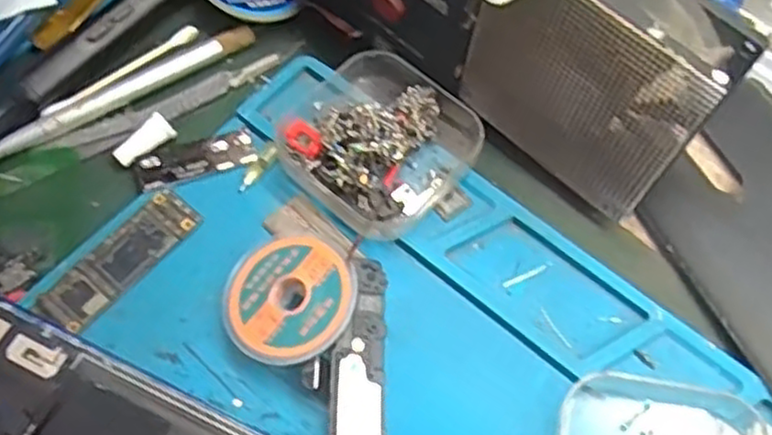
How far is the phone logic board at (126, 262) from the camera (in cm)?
25.5
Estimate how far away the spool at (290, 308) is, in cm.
24.5
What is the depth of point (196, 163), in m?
0.27
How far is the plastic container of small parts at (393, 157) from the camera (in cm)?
27.1
